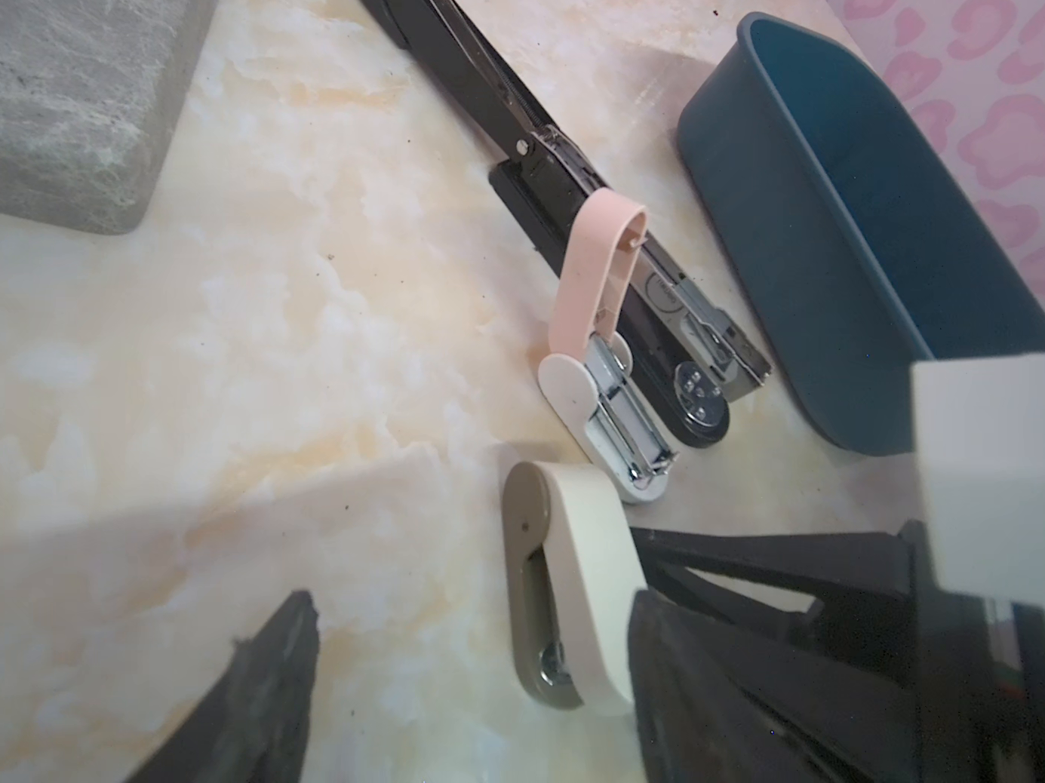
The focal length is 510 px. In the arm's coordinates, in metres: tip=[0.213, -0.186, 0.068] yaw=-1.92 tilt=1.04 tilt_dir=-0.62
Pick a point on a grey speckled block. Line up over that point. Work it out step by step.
Grey speckled block: pixel (1, 64)
Where the gripper would land: (372, 628)
Error right in the picture ≈ -0.117 m
Error up in the picture ≈ 0.118 m
Picture right, in the arm's axes = (cos(yaw), sin(yaw)) = (cos(-1.92), sin(-1.92)) = (-0.342, -0.940)
Picture up, in the arm's axes = (-sin(yaw), cos(yaw)) = (0.940, -0.342)
Move = error right × picture right + error up × picture up = -0.117 × (-0.342, -0.940) + 0.118 × (0.940, -0.342) = (0.151, 0.070) m
Target = tip + move = (0.213, -0.186) + (0.151, 0.070) = (0.364, -0.116) m
Distance to move = √(0.151² + 0.070²) = 0.166 m
Already lined up (within 0.02 m)? 0.166 ≥ 0.02, so no
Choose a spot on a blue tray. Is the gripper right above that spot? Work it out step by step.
Blue tray: pixel (882, 281)
Where the gripper would land: (372, 628)
Error right in the picture ≈ 0.195 m
Error up in the picture ≈ 0.121 m
Picture right, in the arm's axes = (cos(yaw), sin(yaw)) = (cos(-1.92), sin(-1.92)) = (-0.342, -0.940)
Picture up, in the arm's axes = (-sin(yaw), cos(yaw)) = (0.940, -0.342)
Move = error right × picture right + error up × picture up = 0.195 × (-0.342, -0.940) + 0.121 × (0.940, -0.342) = (0.047, -0.225) m
Target = tip + move = (0.213, -0.186) + (0.047, -0.225) = (0.260, -0.411) m
Distance to move = √(0.047² + (-0.225)²) = 0.230 m
Lined up (within 0.02 m)? 0.230 ≥ 0.02, so no
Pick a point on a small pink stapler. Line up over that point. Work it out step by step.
Small pink stapler: pixel (585, 370)
Where the gripper would land: (372, 628)
Error right in the picture ≈ 0.064 m
Error up in the picture ≈ 0.075 m
Picture right, in the arm's axes = (cos(yaw), sin(yaw)) = (cos(-1.92), sin(-1.92)) = (-0.342, -0.940)
Picture up, in the arm's axes = (-sin(yaw), cos(yaw)) = (0.940, -0.342)
Move = error right × picture right + error up × picture up = 0.064 × (-0.342, -0.940) + 0.075 × (0.940, -0.342) = (0.049, -0.086) m
Target = tip + move = (0.213, -0.186) + (0.049, -0.086) = (0.262, -0.272) m
Distance to move = √(0.049² + (-0.086)²) = 0.099 m
Already lined up (within 0.02 m)? 0.099 ≥ 0.02, so no
